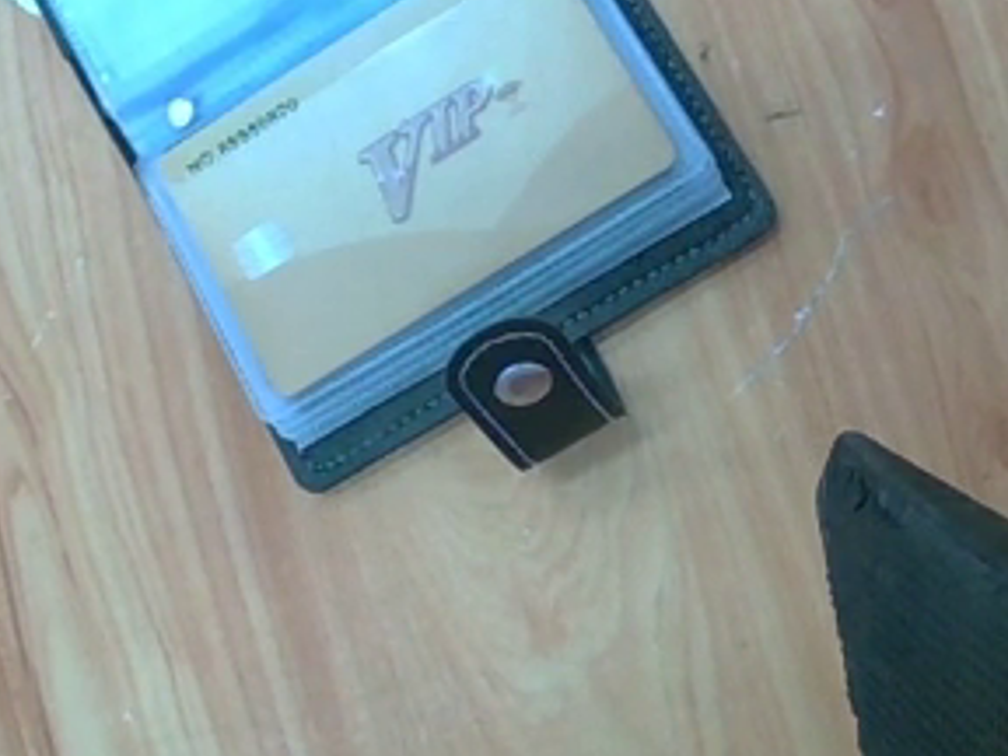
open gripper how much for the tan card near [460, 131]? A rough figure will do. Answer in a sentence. The tan card near [460, 131] has a width of 5 centimetres.
